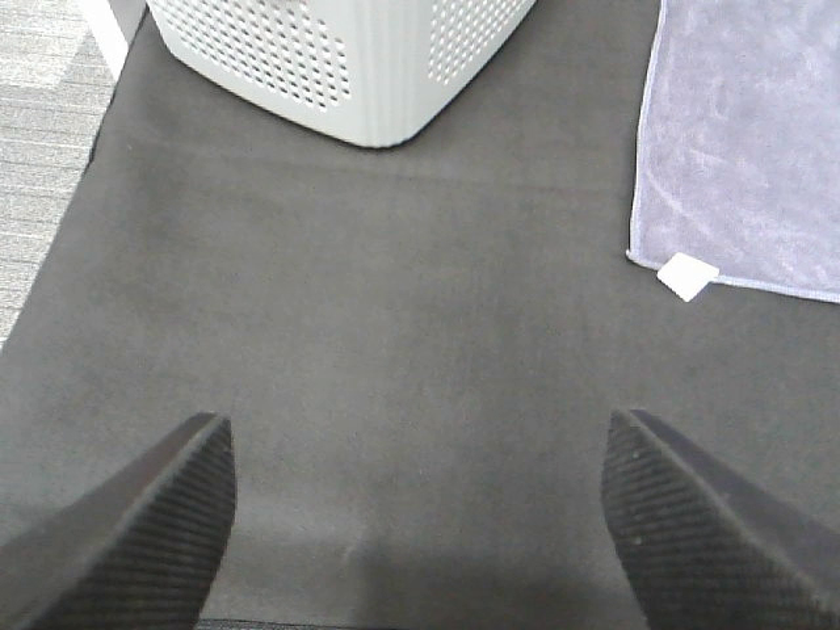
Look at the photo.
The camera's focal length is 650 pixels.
The TCP must translate sideways to align with the small white tag at x=687, y=274, by 18.0cm right.
The estimated depth of the small white tag at x=687, y=274 from the camera is 42.4cm.
